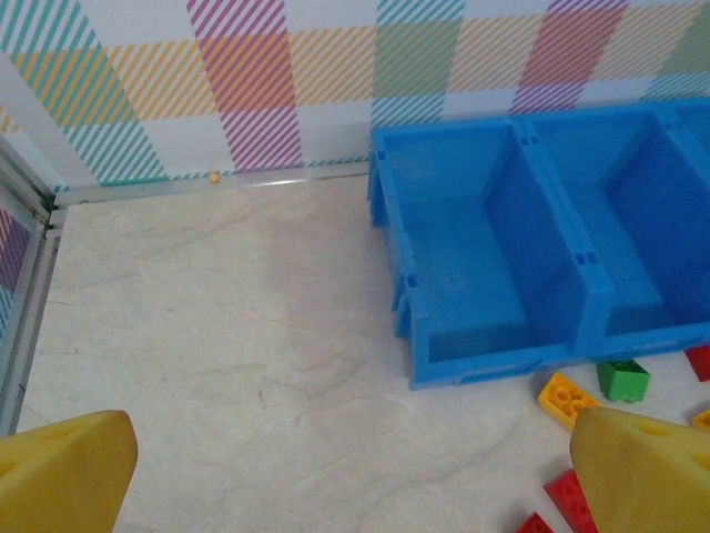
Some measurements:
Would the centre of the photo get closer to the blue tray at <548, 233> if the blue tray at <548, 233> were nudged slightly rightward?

No.

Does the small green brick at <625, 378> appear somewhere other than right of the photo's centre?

No.

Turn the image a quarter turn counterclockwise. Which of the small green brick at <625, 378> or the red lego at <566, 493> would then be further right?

The red lego.

